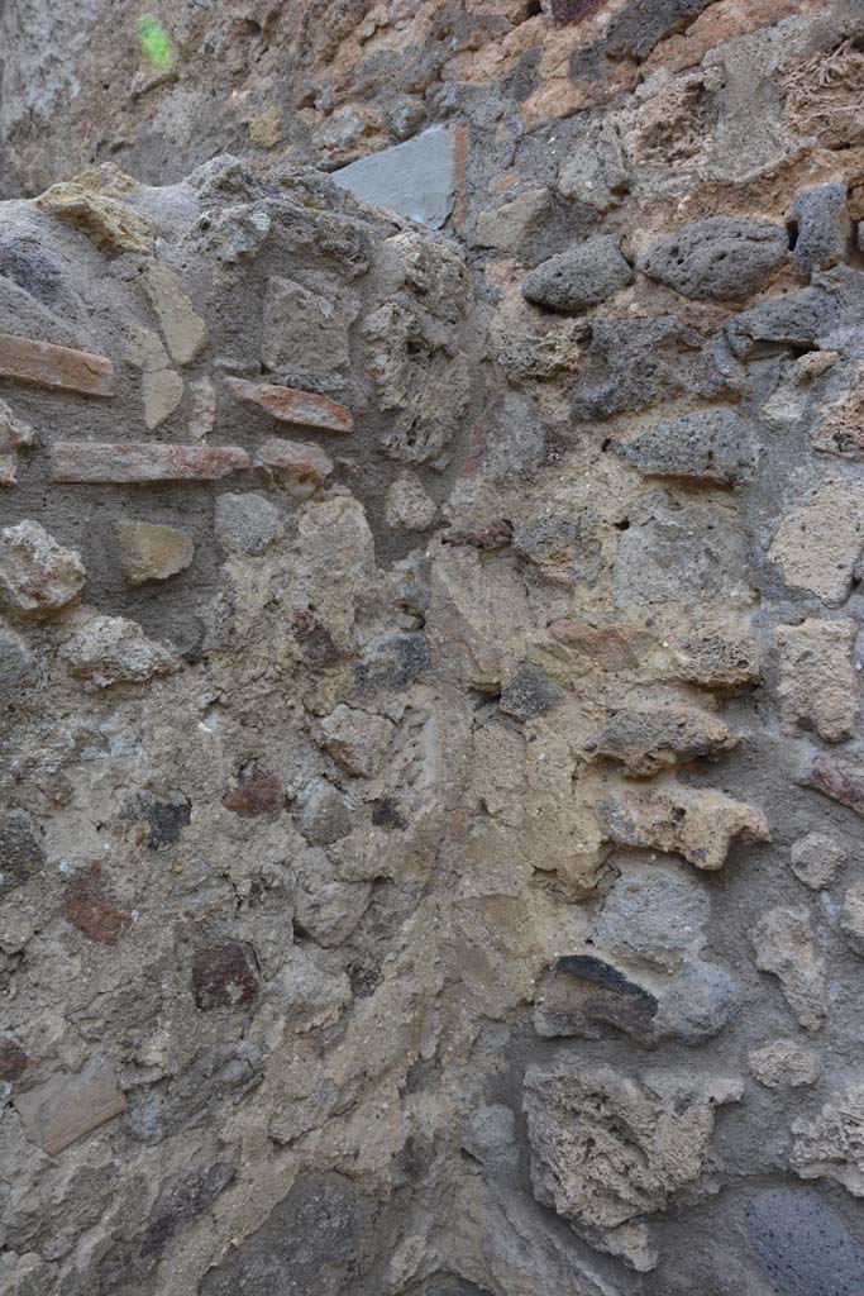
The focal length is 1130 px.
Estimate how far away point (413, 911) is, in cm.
146.5
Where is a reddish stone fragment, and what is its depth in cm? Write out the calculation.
Pixel: (144, 462)
Edge pixels: (51, 460), (248, 462)
Span in the image = sqrt((248 - 51)^2 + (462 - 460)^2) = 197 px
Real span ≈ 21.6 cm
Depth = focal length * real span / span in the image = 1130 * 21.6 / 197 = 123.9 cm
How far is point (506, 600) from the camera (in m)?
1.496
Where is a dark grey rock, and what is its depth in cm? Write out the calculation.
Pixel: (717, 257)
Edge pixels: (639, 268), (788, 248)
Span in the image = sqrt((788 - 639)^2 + (268 - 248)^2) = 150 px
Real span ≈ 18.2 cm
Depth = focal length * real span / span in the image = 1130 * 18.2 / 150 = 137.1 cm
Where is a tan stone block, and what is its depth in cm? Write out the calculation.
Pixel: (70, 1105)
Edge pixels: (24, 1129), (115, 1082)
Span in the image = sqrt((115 - 24)^2 + (1129 - 1082)^2) = 102 px
Real span ≈ 10.4 cm
Depth = focal length * real span / span in the image = 1130 * 10.4 / 102 = 115.2 cm
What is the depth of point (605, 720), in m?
1.391
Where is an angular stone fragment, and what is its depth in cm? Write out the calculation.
Pixel: (616, 1138)
Edge pixels: (531, 1153), (739, 1096)
Span in the image = sqrt((739 - 531)^2 + (1153 - 1096)^2) = 216 px
Real span ≈ 25.0 cm
Depth = focal length * real span / span in the image = 1130 * 25.0 / 216 = 130.8 cm
